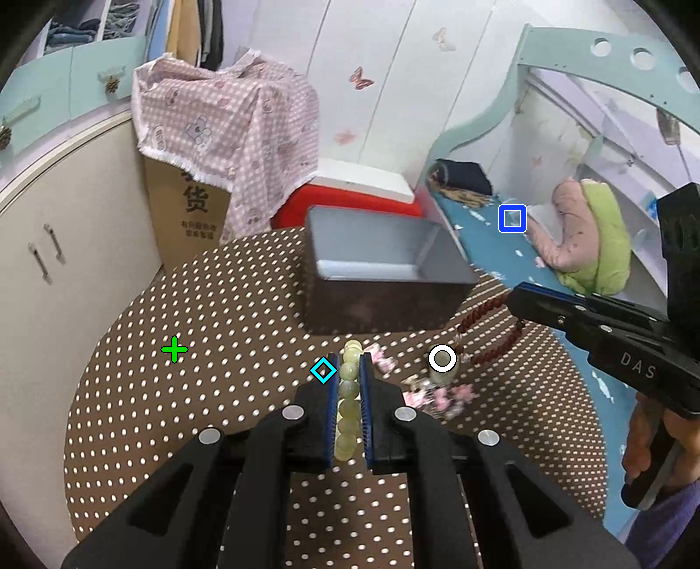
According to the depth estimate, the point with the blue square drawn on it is 140.2 cm from the camera.
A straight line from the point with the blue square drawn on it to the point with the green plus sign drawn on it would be 173.8 cm long.
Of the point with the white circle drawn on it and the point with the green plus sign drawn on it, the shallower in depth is the point with the green plus sign drawn on it.
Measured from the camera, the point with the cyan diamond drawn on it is 20.8 cm away.
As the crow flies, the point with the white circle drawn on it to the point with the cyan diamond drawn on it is 10.6 cm.
